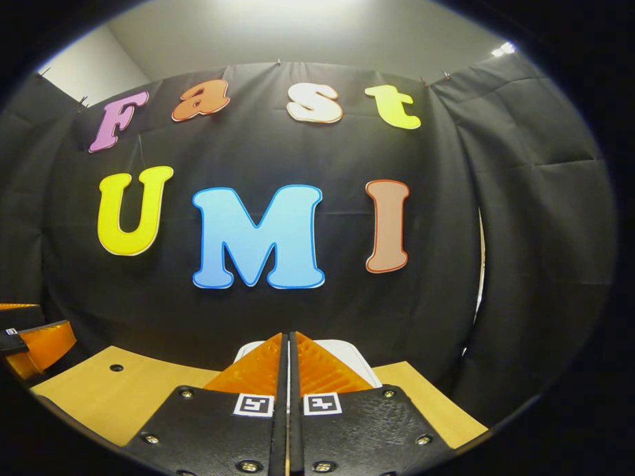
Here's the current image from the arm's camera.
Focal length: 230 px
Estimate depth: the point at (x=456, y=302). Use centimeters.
The range from the camera to the point at (x=456, y=302) is 60.3 cm.
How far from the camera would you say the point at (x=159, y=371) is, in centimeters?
The z-distance from the camera to the point at (x=159, y=371) is 42.3 cm.
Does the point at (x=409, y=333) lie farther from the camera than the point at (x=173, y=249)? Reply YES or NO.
YES
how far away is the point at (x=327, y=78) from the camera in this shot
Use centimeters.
From the viewpoint of this photo, the point at (x=327, y=78) is 64.6 cm away.
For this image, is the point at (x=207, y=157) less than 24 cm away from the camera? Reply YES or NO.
NO
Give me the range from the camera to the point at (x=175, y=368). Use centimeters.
The camera depth at the point at (x=175, y=368) is 47.2 cm.
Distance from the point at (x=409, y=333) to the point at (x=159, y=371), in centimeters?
The real-world distance between the point at (x=159, y=371) and the point at (x=409, y=333) is approximately 84.0 cm.
